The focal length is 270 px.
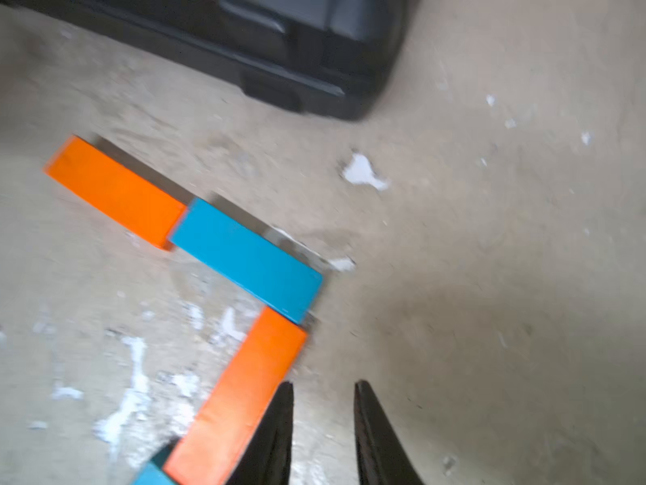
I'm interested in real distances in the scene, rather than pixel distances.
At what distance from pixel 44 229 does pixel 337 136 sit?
20.0 cm

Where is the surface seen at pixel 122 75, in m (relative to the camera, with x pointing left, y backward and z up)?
(0.148, -0.198, 0.114)

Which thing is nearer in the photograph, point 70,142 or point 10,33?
point 70,142

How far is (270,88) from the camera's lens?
0.556 feet

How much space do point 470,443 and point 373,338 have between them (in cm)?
7.5

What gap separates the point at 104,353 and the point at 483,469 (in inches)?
8.85

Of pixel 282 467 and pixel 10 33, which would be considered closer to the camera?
pixel 282 467

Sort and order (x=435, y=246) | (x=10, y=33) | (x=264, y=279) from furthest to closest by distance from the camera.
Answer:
(x=10, y=33)
(x=435, y=246)
(x=264, y=279)

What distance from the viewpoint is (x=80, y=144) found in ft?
0.56

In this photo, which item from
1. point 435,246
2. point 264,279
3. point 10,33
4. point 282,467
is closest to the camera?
point 282,467

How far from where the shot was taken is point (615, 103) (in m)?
0.21

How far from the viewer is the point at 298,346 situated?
15.0 centimetres

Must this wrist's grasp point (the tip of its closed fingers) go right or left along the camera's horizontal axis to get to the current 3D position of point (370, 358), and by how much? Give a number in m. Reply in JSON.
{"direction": "right", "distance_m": 0.029}

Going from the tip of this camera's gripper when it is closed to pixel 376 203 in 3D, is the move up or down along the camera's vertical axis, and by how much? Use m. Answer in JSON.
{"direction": "up", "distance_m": 0.075}

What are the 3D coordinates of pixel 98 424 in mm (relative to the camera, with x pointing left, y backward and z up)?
(126, -151, -95)

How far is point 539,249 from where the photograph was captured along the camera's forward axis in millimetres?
180

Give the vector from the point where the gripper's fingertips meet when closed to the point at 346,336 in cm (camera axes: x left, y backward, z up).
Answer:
(-1.4, -7.0, -0.2)

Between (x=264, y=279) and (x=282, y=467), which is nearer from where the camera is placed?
(x=282, y=467)

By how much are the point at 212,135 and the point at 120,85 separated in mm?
79

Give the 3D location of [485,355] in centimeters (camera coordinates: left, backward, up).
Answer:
(-9.8, -16.5, -6.3)

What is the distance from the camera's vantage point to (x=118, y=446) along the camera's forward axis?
149 millimetres

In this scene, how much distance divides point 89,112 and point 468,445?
1.035 ft

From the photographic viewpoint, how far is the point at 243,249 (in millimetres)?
159

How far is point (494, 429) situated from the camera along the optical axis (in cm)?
15.7

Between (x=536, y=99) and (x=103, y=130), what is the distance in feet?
1.03

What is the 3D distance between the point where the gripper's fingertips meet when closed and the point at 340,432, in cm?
7.8

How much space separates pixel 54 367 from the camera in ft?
0.51
